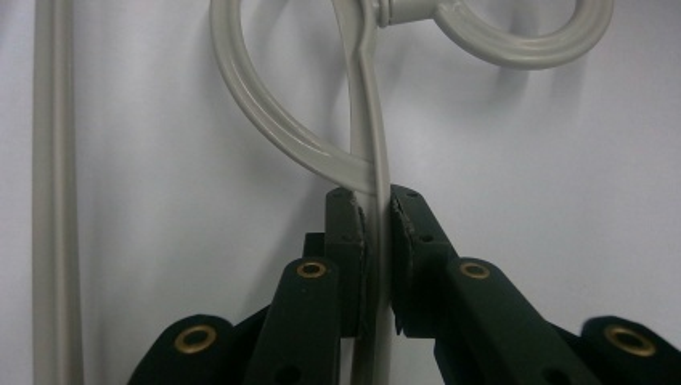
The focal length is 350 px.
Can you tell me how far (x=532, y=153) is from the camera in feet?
0.433

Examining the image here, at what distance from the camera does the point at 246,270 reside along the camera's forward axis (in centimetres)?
10.7

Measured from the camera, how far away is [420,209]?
87 millimetres

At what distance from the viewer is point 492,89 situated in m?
0.139

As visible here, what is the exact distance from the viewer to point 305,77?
0.414ft

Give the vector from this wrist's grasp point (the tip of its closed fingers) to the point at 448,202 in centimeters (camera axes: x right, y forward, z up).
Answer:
(2.9, 1.0, 0.4)

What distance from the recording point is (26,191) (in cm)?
10.1

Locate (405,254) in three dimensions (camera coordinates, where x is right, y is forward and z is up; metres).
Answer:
(0.015, 0.078, -0.014)

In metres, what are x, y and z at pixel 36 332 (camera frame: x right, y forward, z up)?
(-0.074, 0.084, -0.034)

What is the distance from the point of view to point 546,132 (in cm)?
13.5

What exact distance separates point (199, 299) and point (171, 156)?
1.74 inches

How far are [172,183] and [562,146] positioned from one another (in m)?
0.143

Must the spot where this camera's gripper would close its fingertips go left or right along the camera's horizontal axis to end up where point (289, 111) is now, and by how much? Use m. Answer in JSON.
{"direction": "left", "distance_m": 0.028}

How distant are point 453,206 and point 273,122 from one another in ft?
0.229

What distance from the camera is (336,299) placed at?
6.2 cm

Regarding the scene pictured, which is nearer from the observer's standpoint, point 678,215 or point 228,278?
point 228,278

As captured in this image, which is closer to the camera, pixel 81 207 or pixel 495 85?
pixel 81 207

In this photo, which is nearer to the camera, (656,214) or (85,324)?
(85,324)

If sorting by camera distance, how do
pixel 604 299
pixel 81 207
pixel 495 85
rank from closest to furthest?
pixel 81 207
pixel 604 299
pixel 495 85

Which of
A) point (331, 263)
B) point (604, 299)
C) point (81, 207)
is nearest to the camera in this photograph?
point (331, 263)

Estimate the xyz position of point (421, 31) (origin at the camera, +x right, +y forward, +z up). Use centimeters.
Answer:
(3.2, 13.7, 6.4)

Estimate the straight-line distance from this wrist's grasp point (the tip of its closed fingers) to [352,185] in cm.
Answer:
2.3

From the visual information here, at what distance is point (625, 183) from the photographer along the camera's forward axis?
5.15 inches

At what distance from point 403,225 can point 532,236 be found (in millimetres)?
67

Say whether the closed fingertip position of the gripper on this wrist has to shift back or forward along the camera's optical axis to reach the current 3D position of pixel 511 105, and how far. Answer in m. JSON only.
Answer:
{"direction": "forward", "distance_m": 0.024}

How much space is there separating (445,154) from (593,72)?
0.078 metres

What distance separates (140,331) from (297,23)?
0.121 m
